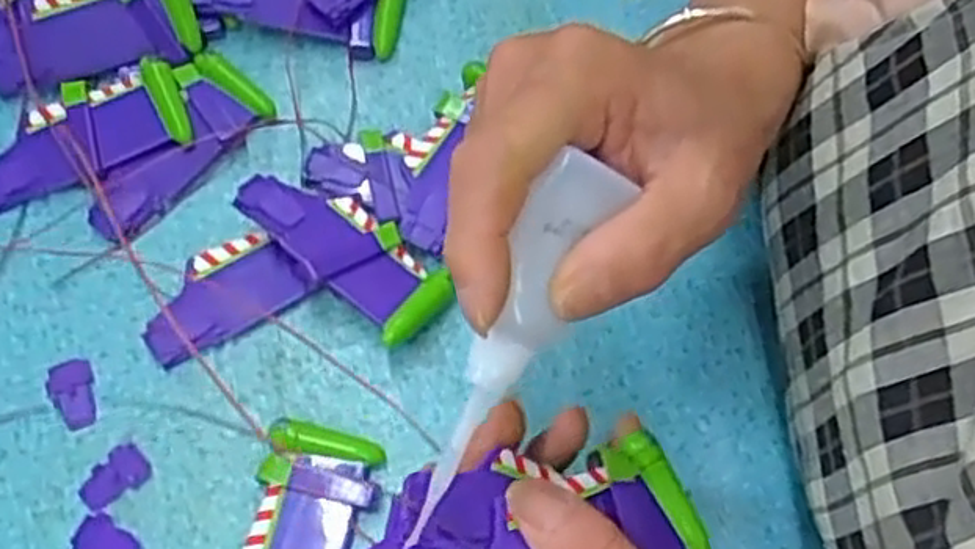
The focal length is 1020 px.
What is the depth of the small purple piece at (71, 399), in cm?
39.3
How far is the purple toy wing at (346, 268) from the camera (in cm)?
41.0
